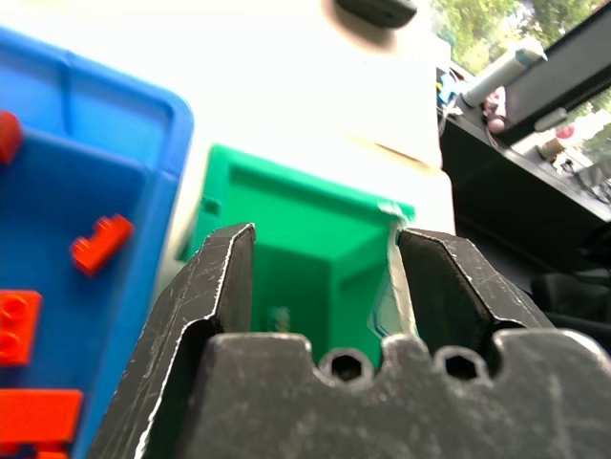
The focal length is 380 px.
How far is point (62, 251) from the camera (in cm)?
18.8
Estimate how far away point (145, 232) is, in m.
0.160
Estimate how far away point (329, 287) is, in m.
0.256
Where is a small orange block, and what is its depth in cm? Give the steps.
Location: (92, 253)
Edge pixels: (76, 266), (123, 217)
Span in pixels = sqrt((123 - 76)^2 + (266 - 217)^2) = 68 px
Actual span ≈ 3.2 cm
Depth = focal length * actual span / span in pixels = 380 * 3.2 / 68 = 17.9 cm
